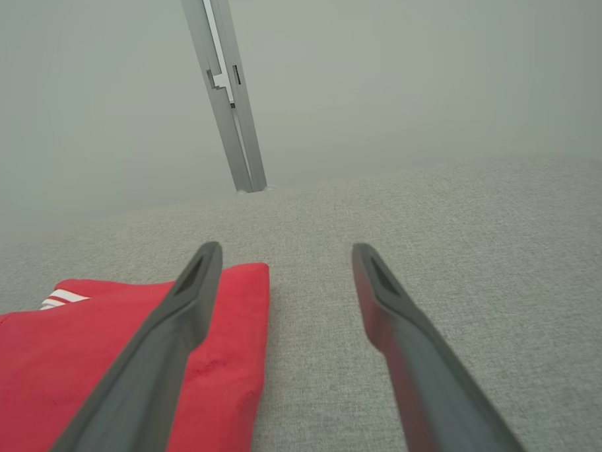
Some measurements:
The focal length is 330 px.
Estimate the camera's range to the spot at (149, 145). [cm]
approximately 69.5 centimetres

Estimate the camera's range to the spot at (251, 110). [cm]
approximately 66.4 centimetres

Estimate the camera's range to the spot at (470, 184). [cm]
approximately 37.7 centimetres

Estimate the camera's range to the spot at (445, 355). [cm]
approximately 7.2 centimetres

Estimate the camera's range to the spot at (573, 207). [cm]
approximately 31.4 centimetres

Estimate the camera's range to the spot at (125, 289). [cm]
approximately 26.4 centimetres

